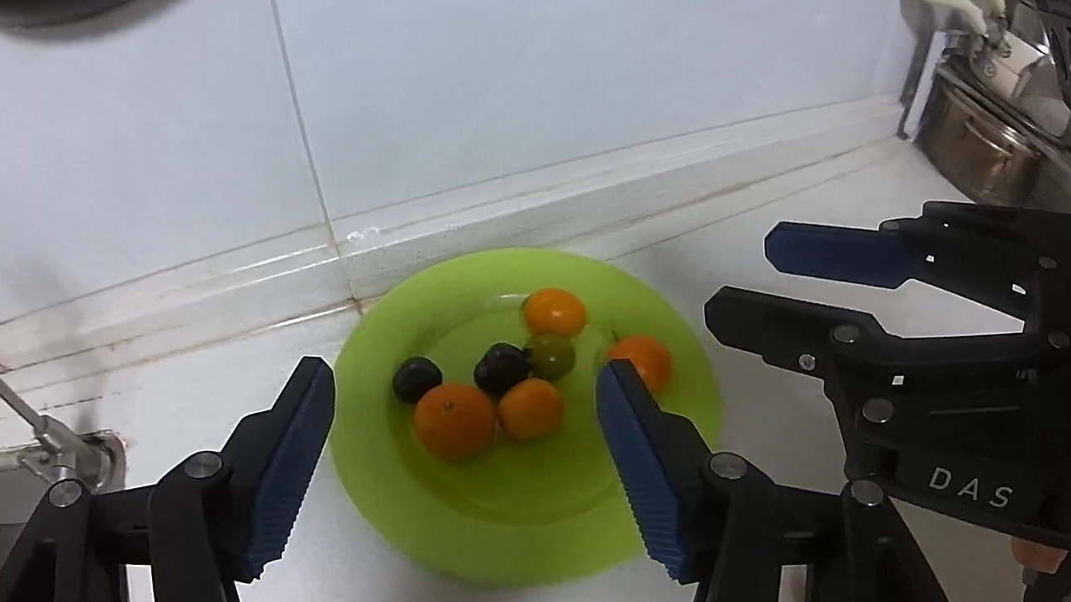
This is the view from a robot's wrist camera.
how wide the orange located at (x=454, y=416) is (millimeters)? 42 millimeters
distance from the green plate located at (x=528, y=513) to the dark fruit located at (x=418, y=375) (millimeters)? 94 millimeters
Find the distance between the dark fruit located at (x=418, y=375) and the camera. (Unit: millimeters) 266 millimeters
